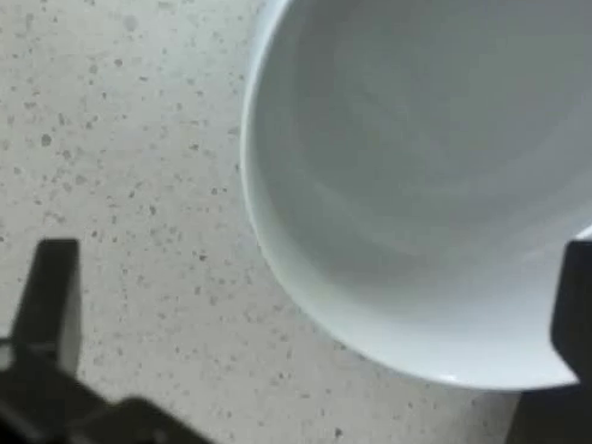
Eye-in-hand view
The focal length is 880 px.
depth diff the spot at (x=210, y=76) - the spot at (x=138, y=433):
21.5 centimeters.
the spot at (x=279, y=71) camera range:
30.8 centimeters.
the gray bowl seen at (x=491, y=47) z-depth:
31.9 centimeters.
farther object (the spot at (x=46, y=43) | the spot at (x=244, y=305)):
The spot at (x=244, y=305).
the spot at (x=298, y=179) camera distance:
32.9 centimeters.
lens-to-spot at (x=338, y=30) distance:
30.7 centimeters.
